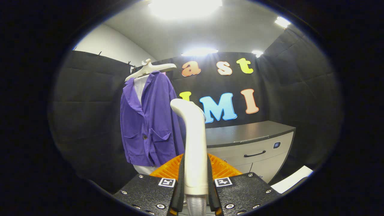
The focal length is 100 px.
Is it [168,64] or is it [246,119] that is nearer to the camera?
[168,64]

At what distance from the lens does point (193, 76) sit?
1070 millimetres

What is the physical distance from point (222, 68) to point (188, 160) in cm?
116.3

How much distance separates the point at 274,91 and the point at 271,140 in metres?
0.709

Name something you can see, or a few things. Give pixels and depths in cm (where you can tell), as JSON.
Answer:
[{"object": "cabinet", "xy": [255, 147], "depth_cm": 34.6}, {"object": "jacket", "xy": [150, 119], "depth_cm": 42.8}, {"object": "pale hanger", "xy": [150, 68]}, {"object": "steamer", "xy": [195, 144], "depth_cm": 11.6}]

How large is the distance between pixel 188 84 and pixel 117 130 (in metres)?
1.015

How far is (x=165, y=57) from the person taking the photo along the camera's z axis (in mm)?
2895

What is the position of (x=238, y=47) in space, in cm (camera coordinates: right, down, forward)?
(142.2, -243.9, 230.4)

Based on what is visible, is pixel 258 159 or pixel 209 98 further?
pixel 209 98

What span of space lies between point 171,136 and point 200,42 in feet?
10.121

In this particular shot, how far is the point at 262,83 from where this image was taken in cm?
88.2

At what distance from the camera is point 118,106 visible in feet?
2.977

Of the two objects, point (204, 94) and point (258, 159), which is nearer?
point (258, 159)

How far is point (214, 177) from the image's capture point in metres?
0.074

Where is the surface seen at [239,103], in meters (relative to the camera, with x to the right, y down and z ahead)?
(0.452, -0.095, 0.940)

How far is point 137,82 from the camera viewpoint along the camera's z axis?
0.493 metres

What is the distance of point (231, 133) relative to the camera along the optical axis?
50.3cm

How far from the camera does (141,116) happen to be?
1.453 feet
